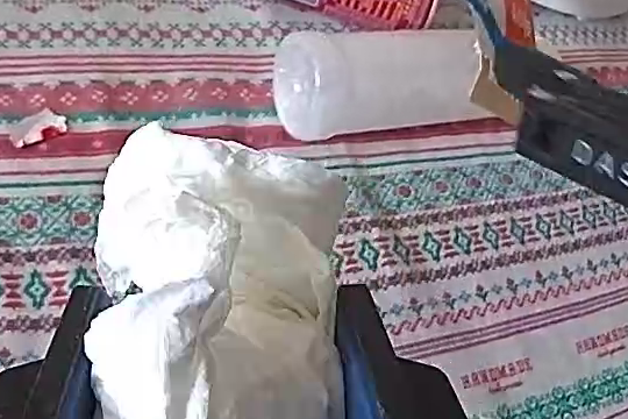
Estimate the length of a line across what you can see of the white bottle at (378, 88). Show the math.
Real size: about 4.6 cm
Opposite edges: (373, 31), (383, 131)
Size in the image = sqrt((383 - 373)^2 + (131 - 31)^2) = 100 px
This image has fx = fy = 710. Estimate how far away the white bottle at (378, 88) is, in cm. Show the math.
Distance from the camera = focal length * real size / size in the image = 710 * 4.6 / 100 = 32.7 cm
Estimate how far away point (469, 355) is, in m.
0.278
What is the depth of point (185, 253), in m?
0.105
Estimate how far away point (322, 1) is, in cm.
36.9
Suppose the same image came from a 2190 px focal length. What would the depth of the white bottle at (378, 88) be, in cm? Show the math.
Distance from the camera = focal length * real size / size in the image = 2190 * 4.6 / 100 = 100.7 cm
